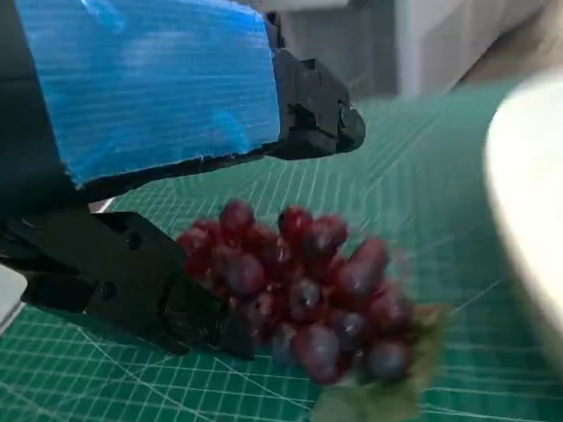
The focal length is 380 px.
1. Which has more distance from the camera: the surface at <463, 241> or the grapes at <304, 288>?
surface at <463, 241>
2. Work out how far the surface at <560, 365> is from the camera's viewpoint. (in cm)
14.0
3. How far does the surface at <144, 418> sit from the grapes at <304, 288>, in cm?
9.4
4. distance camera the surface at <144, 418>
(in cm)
16.5
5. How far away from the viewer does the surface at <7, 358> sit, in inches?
8.3
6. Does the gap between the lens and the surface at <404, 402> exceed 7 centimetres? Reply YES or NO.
YES
